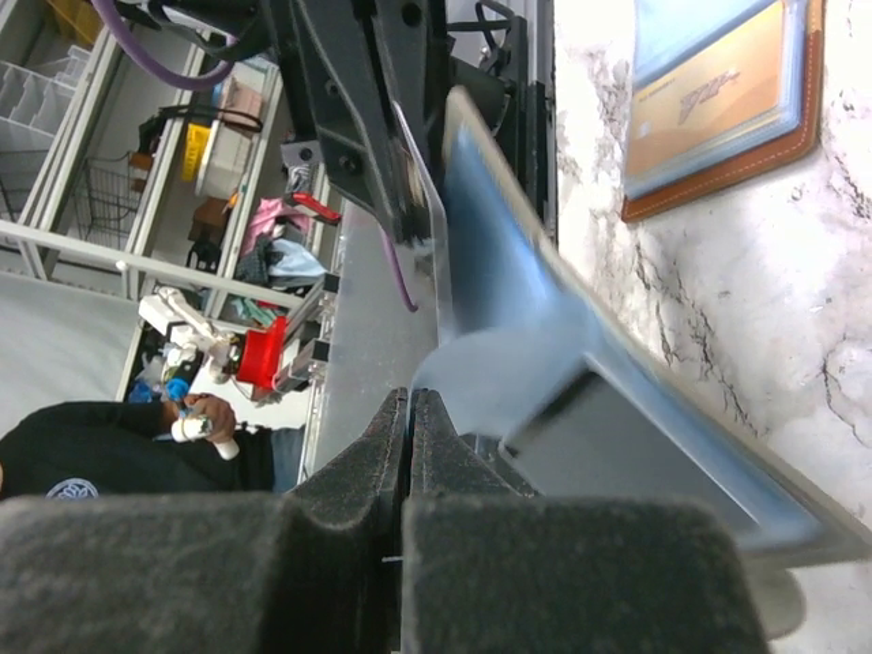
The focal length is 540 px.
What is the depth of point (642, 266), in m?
0.287
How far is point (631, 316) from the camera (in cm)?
28.6
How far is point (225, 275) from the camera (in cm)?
207.0
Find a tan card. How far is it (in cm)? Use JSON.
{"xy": [725, 89], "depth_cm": 24.6}
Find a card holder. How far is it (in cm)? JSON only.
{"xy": [792, 146], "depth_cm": 21.7}
